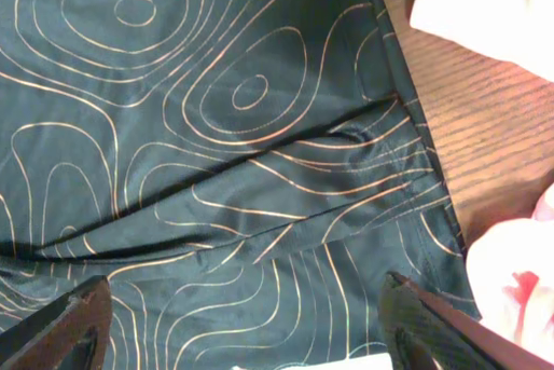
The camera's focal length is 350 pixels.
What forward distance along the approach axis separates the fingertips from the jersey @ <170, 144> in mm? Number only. 148
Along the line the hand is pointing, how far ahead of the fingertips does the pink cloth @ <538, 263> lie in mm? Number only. 65
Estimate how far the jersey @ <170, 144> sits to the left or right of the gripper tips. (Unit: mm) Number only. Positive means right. -49
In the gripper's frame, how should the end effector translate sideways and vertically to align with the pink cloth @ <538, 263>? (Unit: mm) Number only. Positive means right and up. [144, -39]
